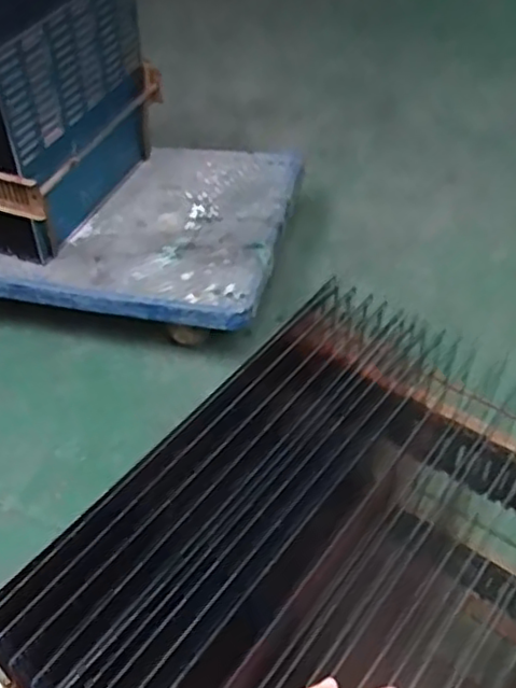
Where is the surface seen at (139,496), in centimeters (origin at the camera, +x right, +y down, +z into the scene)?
(-9.0, 11.5, 52.6)

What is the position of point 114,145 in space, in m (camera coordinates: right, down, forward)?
(-0.314, -0.429, 1.541)

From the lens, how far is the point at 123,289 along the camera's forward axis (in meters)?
1.372

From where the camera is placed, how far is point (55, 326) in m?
1.453

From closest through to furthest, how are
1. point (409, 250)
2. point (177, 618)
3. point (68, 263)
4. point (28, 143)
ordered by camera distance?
1. point (177, 618)
2. point (28, 143)
3. point (68, 263)
4. point (409, 250)

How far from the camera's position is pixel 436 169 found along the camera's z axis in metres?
1.871

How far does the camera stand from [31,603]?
470 millimetres

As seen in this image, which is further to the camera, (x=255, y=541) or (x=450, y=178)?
(x=450, y=178)

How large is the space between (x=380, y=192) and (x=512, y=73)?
74.5 centimetres

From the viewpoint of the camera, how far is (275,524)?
518 millimetres

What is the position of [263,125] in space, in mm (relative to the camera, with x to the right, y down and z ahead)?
(10, -620, 2060)

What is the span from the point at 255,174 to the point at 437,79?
0.860 metres

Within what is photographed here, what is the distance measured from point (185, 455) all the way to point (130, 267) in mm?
913

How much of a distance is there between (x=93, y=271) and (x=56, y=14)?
1.511 ft

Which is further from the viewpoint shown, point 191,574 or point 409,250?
point 409,250

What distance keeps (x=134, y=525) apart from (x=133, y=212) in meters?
1.143

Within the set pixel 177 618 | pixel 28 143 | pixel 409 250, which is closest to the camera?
pixel 177 618

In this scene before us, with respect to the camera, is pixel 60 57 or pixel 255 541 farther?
pixel 60 57

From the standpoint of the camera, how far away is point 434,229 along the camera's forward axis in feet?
5.716

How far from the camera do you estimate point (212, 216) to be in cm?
152.8

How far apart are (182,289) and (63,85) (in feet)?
1.441

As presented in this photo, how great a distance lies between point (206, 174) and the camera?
162.9 cm

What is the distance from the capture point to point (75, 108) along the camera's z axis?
137.5 centimetres
